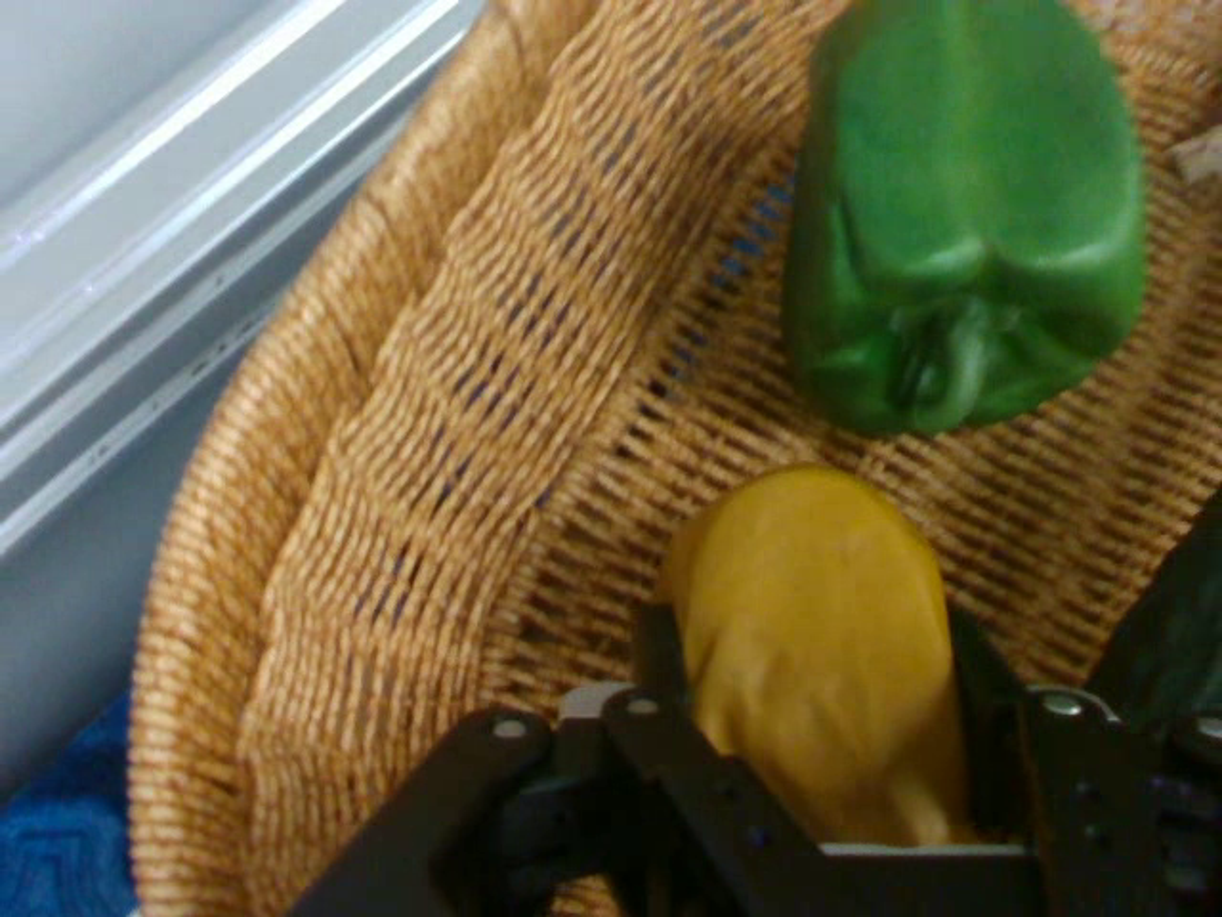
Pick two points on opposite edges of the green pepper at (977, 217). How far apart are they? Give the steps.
True size ≈ 6.6 cm
Opposite edges: (793, 217), (1144, 217)
Size in the image = 1144 - 793 = 351 px
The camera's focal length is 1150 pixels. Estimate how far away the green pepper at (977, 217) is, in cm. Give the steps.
Distance = focal length · true size / size in the image = 1150 · 6.6 / 351 = 21.6 cm
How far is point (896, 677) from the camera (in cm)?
15.7
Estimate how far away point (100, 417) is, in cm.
35.6
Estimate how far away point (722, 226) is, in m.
0.29
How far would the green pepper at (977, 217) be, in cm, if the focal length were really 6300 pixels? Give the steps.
Distance = focal length · true size / size in the image = 6300 · 6.6 / 351 = 118.5 cm
